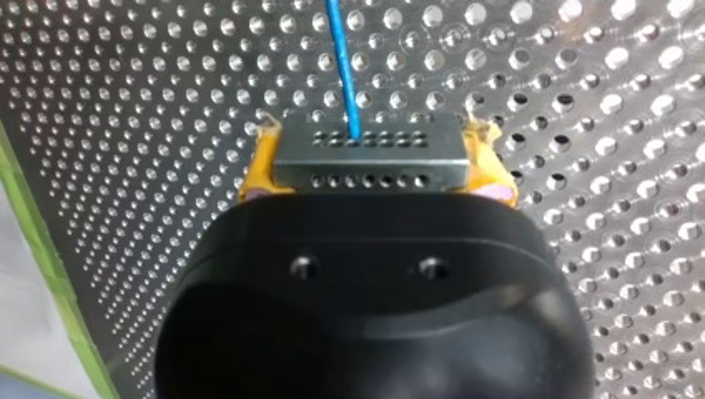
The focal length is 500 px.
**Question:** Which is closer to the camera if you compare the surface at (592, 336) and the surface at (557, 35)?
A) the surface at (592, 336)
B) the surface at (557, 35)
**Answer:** B

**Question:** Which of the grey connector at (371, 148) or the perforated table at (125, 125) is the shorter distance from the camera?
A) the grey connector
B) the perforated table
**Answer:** A

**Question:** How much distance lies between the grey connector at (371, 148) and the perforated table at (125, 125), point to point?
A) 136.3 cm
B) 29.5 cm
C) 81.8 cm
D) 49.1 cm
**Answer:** B

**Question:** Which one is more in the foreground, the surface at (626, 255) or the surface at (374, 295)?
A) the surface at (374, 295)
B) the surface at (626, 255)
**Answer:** A

